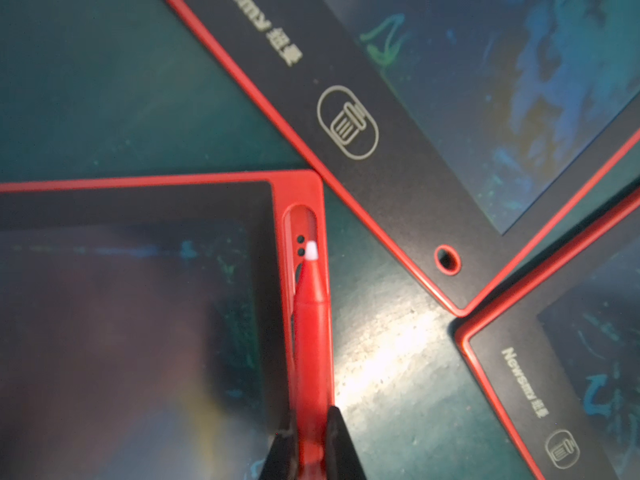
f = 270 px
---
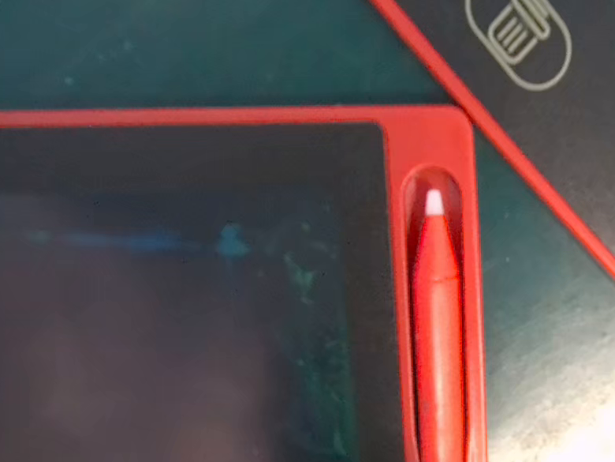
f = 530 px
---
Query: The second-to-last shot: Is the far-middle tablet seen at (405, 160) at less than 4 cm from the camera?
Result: no
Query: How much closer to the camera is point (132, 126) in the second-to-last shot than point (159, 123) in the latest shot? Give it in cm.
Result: 2.3 cm
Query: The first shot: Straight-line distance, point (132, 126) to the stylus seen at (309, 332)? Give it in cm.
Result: ~7.4 cm
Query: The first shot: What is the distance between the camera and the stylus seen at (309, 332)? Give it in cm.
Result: ~7.9 cm
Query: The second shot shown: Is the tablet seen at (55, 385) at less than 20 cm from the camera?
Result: yes
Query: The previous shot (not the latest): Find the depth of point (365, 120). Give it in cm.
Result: ~8.2 cm
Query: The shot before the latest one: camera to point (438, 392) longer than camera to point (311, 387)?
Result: yes
